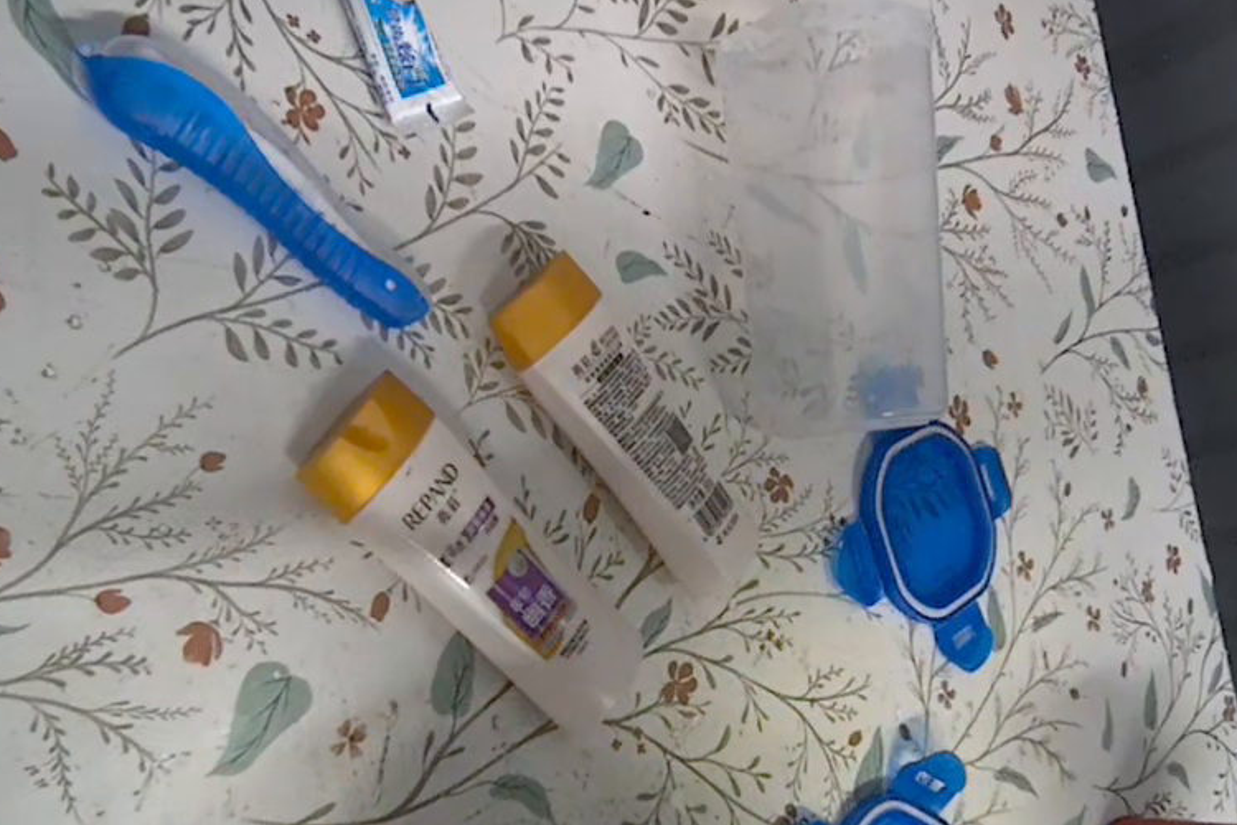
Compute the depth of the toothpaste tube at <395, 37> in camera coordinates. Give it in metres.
The toothpaste tube at <395, 37> sits about 0.342 metres away.
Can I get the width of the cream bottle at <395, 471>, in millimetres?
I'd estimate 35 millimetres.
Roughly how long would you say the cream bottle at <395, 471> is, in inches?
Roughly 4.7 inches at its longest.
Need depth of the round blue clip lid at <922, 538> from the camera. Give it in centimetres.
Roughly 49.0 centimetres.
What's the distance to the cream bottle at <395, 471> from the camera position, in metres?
Close to 0.311 metres.
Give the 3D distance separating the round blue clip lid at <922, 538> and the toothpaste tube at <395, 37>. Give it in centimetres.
It's about 28.5 centimetres.
